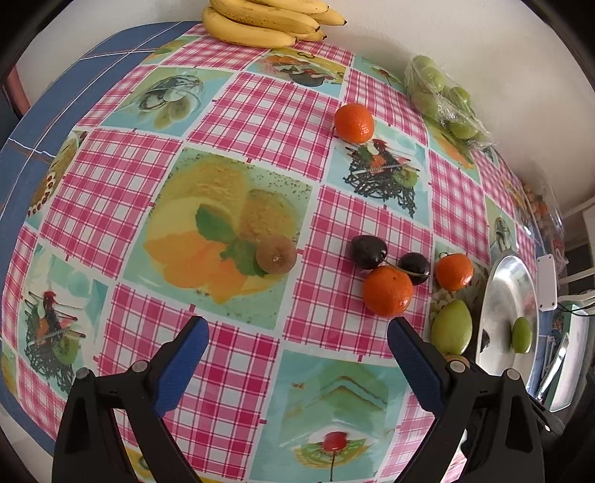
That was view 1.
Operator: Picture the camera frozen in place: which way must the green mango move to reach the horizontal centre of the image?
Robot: left
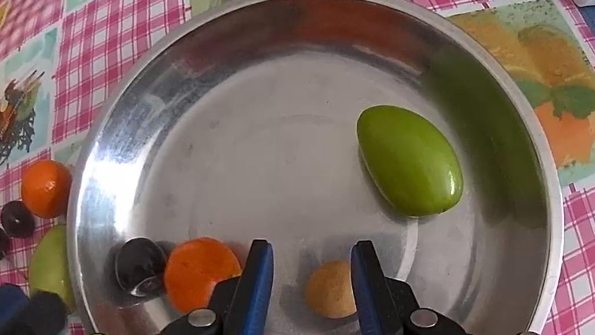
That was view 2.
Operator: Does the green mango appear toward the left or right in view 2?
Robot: left
